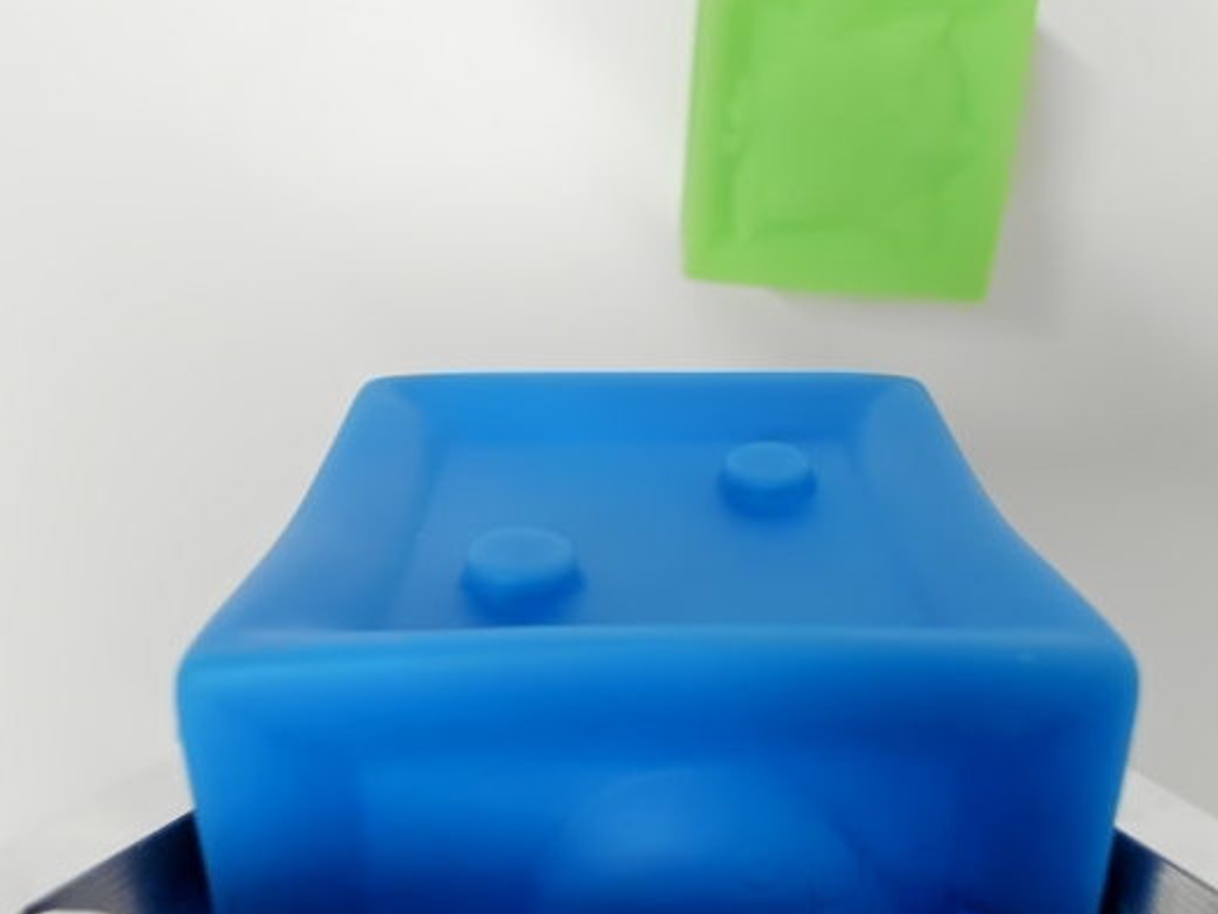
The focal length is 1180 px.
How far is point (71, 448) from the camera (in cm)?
26.9
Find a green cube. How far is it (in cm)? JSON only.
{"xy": [856, 80], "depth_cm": 19.8}
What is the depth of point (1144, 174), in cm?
25.2
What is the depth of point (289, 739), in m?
0.071
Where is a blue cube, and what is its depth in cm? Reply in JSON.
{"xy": [596, 652], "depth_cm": 6.9}
